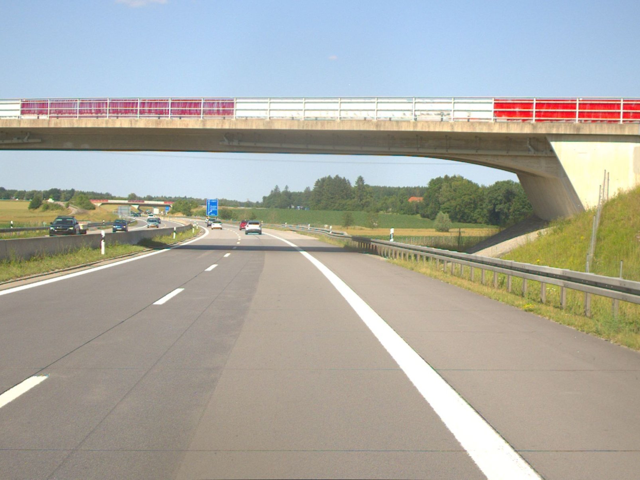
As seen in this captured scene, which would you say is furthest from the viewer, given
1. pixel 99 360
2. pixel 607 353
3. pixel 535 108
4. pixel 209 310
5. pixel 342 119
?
pixel 342 119

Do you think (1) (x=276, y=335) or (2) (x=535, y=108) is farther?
(2) (x=535, y=108)

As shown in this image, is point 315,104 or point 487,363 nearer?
point 487,363

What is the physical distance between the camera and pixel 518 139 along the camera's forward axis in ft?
203

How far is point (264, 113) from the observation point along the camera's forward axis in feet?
220

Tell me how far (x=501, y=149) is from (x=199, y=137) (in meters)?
17.2

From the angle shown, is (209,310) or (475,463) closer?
(475,463)

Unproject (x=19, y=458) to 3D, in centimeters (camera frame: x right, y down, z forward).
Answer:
(-192, 139, 875)

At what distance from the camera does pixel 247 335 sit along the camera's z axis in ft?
60.9

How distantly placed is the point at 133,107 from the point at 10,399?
60.9m

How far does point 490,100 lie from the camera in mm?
60810

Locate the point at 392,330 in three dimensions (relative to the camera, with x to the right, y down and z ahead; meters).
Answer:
(1.02, 1.27, 19.30)

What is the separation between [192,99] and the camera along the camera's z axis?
227ft

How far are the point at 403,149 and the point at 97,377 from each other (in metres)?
51.8

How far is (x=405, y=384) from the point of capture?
1281cm

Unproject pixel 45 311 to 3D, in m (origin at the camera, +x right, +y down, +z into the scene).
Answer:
(-4.61, 1.18, 22.97)

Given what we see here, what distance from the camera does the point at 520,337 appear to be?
18.2 meters

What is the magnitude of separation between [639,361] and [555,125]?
44.7 meters

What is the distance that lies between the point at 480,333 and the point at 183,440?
32.3ft

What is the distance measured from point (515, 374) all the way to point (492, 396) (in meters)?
1.87

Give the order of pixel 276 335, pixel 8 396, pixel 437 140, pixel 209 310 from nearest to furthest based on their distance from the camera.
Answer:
pixel 8 396
pixel 276 335
pixel 209 310
pixel 437 140

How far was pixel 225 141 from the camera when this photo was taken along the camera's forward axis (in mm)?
70390

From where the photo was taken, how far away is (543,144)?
60.9 metres
